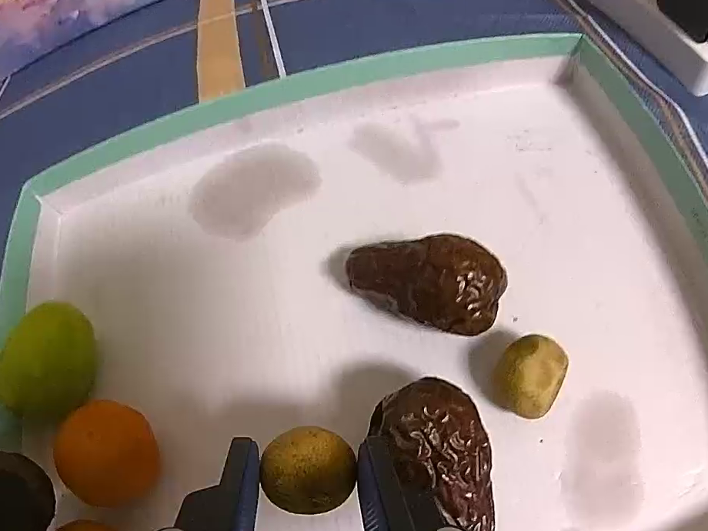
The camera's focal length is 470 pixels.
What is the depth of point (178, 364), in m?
0.181
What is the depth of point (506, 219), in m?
0.172
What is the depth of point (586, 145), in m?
0.176
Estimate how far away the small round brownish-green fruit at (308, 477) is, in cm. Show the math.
Actual size ≈ 2.4 cm
Opposite edges: (308, 426), (308, 514)
Size in the image = 514 - 426 = 88 px
Depth = focal length · actual size / size in the image = 470 · 2.4 / 88 = 12.8 cm
